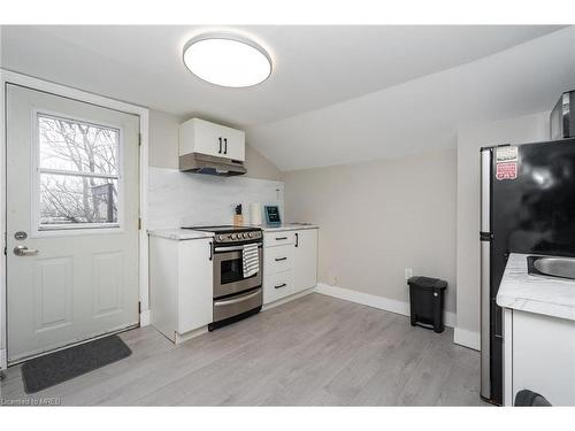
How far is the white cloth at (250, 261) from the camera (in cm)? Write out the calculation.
Endpoints: (249, 244), (250, 276)
Physical size ≈ 34.0 cm
Apparent size = sqrt((250 - 249)^2 + (276 - 244)^2) = 32 px
Focal length ≈ 250 px
Depth = focal length * physical size / apparent size = 250 * 34.0 / 32 = 265.6 cm
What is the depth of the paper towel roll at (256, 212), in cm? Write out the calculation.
Endpoints: (256, 202), (256, 226)
Physical size ≈ 31.8 cm
Apparent size = 226 - 202 = 24 px
Depth = focal length * physical size / apparent size = 250 * 31.8 / 24 = 331.2 cm
